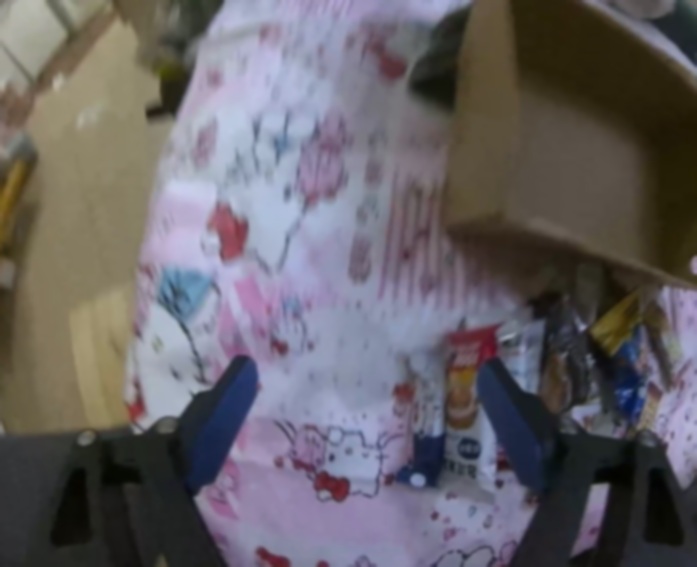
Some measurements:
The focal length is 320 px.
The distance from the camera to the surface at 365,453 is 18 cm.
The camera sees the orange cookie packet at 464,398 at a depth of 16 cm.
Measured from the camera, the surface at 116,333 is 50 cm away.
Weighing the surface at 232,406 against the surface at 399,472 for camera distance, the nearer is the surface at 232,406.
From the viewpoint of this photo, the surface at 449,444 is 16 cm away.
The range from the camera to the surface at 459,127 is 20 cm.
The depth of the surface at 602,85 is 18 cm.
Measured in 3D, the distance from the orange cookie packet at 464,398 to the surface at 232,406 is 13 cm.
